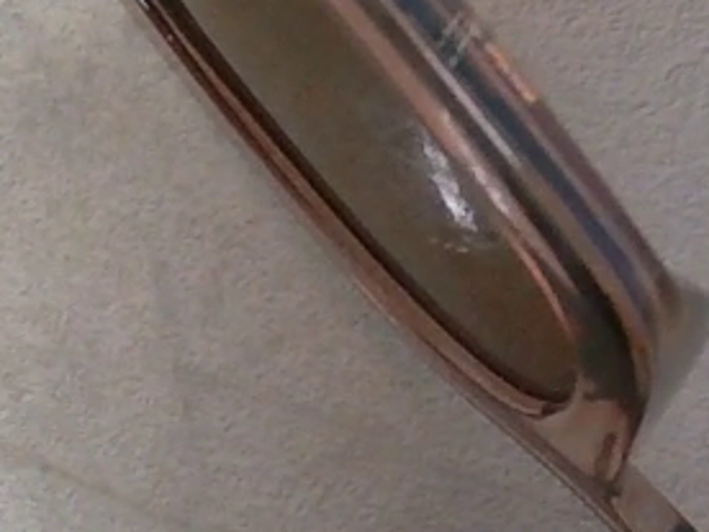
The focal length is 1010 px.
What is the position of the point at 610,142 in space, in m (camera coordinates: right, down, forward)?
(0.022, -0.010, 0.092)

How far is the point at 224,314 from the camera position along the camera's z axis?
0.301 ft

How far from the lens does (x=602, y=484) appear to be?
2.93 inches

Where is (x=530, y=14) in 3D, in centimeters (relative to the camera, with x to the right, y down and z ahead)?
(1.5, -2.1, 9.2)

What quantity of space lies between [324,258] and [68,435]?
2.9 cm

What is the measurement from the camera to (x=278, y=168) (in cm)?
8.8

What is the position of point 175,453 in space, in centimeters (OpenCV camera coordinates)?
(-1.7, 1.7, 9.2)

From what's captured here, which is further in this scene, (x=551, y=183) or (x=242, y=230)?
(x=242, y=230)

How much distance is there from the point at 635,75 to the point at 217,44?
3.7cm

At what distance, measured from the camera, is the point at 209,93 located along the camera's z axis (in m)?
0.090

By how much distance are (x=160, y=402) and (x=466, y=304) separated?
0.032 meters

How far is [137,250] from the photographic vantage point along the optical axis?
0.301ft

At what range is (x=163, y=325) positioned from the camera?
0.301 ft

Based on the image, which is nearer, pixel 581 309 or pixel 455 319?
pixel 581 309

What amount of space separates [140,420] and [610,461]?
0.142ft

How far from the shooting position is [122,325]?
92 mm

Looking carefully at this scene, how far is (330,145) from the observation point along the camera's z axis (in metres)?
0.079

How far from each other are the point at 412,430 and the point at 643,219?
0.090 feet

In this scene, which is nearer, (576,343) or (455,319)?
(576,343)

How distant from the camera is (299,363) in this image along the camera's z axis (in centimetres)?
9.2
